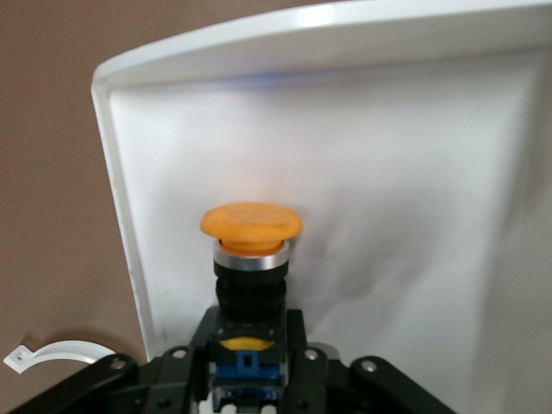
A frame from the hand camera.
What's your best estimate of how long the orange-yellow cap at (x=247, y=228) is?
A) 41 mm
B) 58 mm
C) 28 mm
D) 84 mm
-> A
How far is the orange-yellow cap at (x=247, y=228) from where the picture was taken?
A) 78 mm
B) 131 mm
-> B
